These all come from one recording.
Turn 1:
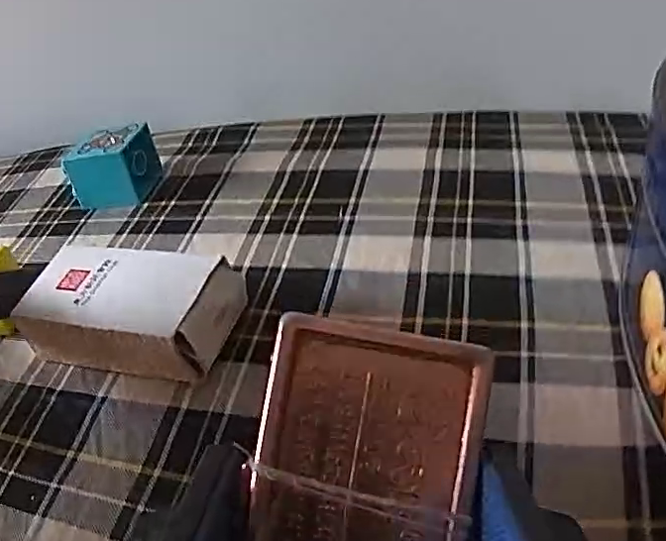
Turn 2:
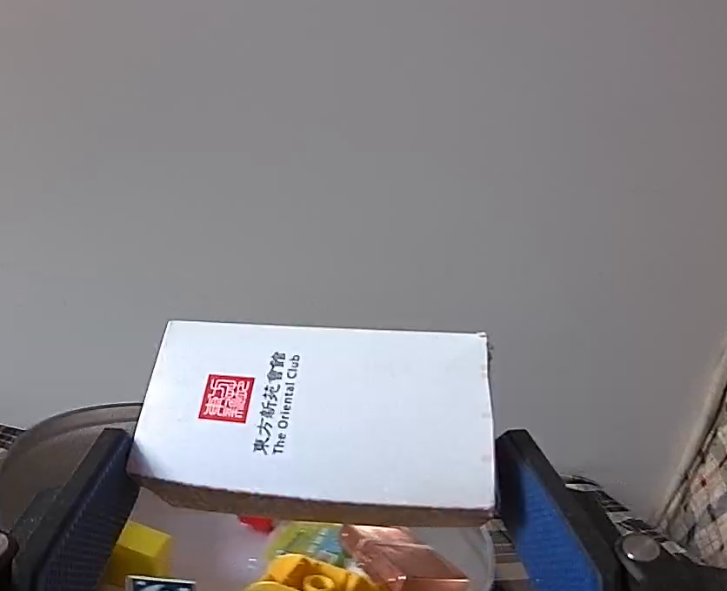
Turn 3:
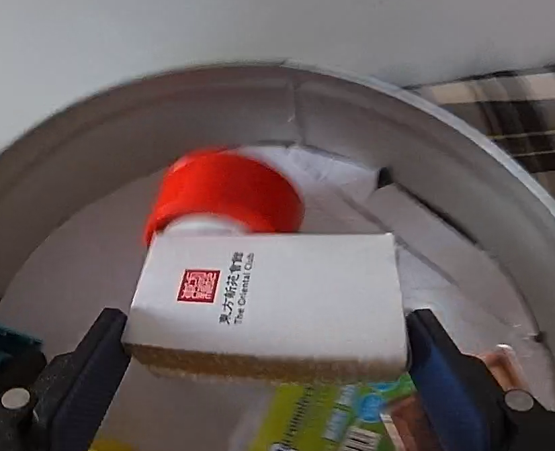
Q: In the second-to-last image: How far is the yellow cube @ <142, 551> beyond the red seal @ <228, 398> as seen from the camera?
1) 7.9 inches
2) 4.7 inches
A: 2
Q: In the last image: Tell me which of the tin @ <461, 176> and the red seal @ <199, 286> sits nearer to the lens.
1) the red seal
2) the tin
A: 1
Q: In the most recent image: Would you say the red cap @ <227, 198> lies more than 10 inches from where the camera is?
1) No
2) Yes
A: 1
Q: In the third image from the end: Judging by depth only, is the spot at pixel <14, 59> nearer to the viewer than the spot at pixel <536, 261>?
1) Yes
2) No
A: 2
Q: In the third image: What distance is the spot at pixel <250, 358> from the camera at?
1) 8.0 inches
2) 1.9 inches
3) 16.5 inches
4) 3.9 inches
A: 4
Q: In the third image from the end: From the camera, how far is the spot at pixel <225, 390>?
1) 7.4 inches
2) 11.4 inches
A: 1
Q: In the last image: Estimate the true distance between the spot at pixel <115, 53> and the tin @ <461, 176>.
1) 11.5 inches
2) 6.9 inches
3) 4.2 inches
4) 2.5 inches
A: 2
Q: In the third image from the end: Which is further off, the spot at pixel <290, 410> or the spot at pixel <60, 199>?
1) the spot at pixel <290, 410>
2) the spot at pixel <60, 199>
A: 2
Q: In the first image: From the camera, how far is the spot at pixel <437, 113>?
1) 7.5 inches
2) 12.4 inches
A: 2
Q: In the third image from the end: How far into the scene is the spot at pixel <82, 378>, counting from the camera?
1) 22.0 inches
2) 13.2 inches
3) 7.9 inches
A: 3
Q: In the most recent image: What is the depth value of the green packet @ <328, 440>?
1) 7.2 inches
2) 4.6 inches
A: 2
